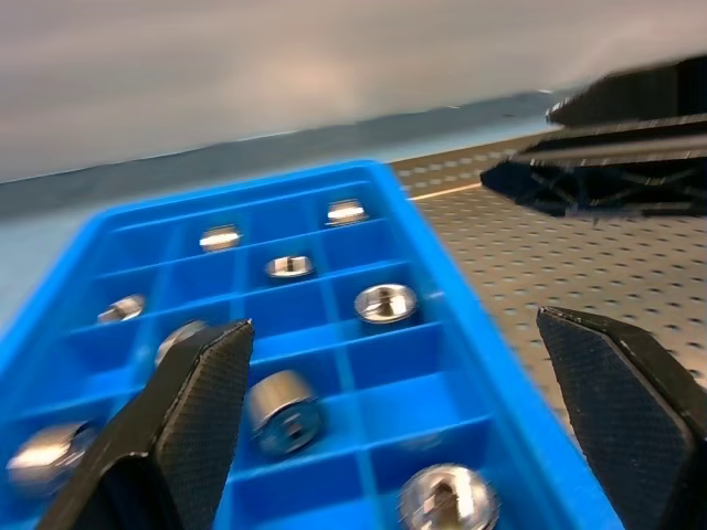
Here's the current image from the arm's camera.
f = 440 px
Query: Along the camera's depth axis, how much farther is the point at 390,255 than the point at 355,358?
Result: The gap is 8.7 centimetres.
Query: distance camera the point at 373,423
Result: About 20.6 centimetres.
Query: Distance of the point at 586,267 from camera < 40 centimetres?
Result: Yes.
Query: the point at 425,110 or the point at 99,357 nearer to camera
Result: The point at 99,357 is closer.
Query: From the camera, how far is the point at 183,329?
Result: About 23.9 centimetres.
